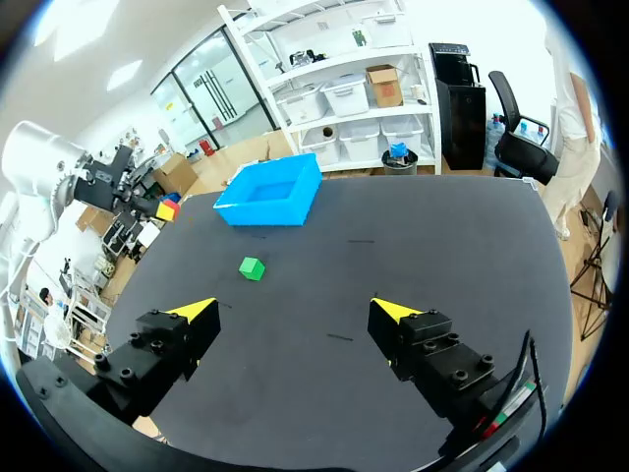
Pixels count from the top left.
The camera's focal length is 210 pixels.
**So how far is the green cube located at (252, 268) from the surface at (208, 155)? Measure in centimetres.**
From the green cube located at (252, 268) to the surface at (208, 155) it is 430.6cm.

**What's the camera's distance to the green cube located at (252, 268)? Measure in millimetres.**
Along the camera's viewing axis, the green cube located at (252, 268) is 348mm out.

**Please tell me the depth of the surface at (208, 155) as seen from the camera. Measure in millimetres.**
The camera sees the surface at (208, 155) at a depth of 3863mm.

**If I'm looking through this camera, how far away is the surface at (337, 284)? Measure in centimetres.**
In camera coordinates, the surface at (337, 284) has a depth of 30.0cm.

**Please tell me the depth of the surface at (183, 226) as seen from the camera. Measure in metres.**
The depth of the surface at (183, 226) is 0.630m.

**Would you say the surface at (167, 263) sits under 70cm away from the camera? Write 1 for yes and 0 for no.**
1

